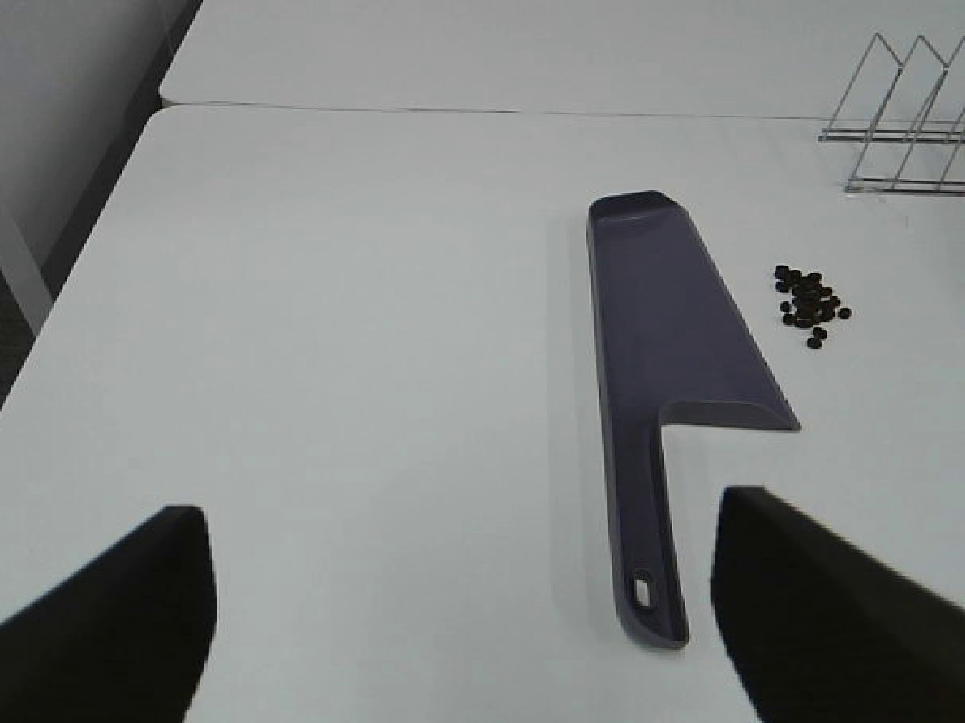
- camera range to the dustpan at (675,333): 18.4 inches
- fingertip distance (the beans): 17.1 inches
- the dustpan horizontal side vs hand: right
